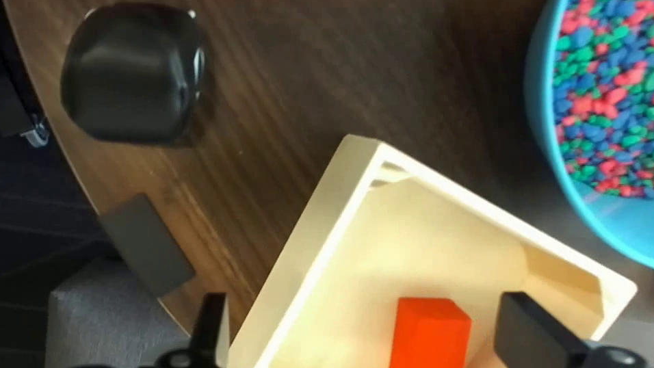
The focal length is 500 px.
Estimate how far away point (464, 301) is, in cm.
27.2
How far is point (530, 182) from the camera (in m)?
0.258
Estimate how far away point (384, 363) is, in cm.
27.9
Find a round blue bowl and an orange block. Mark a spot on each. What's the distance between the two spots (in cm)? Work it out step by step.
Round blue bowl: at (652, 230), depth ≈ 22.8 cm
Orange block: at (434, 325), depth ≈ 24.2 cm
Offset across the image ≈ 10.5 cm
Depth offset = 24.2 - 22.8 = 1.4 cm
Total distance = sqrt(offset across the image^2 + depth offset^2) = sqrt(10.5^2 + 1.4^2) = 10.6 cm
